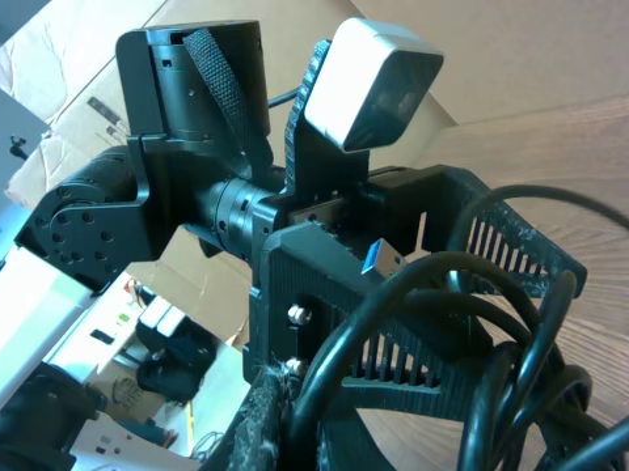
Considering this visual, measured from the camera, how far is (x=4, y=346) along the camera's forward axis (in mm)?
279

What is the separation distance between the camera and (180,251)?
35.91 inches

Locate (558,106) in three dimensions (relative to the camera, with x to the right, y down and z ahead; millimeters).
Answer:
(443, -234, 768)

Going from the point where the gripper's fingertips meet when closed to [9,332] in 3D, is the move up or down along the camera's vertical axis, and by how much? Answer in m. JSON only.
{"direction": "down", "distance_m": 0.029}

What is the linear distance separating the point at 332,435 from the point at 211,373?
365.6cm

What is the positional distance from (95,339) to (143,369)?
0.556m

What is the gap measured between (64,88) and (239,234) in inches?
32.36

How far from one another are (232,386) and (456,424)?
2726mm

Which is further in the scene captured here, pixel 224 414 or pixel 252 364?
pixel 224 414

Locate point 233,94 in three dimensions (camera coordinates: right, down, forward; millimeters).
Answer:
(-38, -67, 200)

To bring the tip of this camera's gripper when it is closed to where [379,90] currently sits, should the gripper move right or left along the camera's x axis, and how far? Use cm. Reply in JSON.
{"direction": "right", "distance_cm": 2.4}

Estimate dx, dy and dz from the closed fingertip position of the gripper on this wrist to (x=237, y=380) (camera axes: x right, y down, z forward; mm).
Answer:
(-543, 993, 2923)

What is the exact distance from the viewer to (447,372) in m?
0.121

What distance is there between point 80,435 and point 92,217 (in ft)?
0.823

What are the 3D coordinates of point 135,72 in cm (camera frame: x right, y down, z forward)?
(-8.6, -7.9, 20.3)

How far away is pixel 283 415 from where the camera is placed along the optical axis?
7.3cm

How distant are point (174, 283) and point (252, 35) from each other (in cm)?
79.7

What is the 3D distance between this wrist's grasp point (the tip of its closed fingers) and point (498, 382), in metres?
0.051

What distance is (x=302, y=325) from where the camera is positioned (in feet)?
0.453

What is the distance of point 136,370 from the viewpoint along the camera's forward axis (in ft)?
11.482

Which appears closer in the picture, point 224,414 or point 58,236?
point 58,236

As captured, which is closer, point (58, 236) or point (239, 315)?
point (58, 236)

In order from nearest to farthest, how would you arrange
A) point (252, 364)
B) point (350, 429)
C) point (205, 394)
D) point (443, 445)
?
point (350, 429) → point (252, 364) → point (443, 445) → point (205, 394)

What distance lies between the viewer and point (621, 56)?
1.992 ft

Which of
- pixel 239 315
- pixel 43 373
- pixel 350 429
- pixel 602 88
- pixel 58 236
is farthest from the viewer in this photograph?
pixel 239 315

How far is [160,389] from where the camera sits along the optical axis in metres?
3.433

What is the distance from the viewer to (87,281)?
247 millimetres
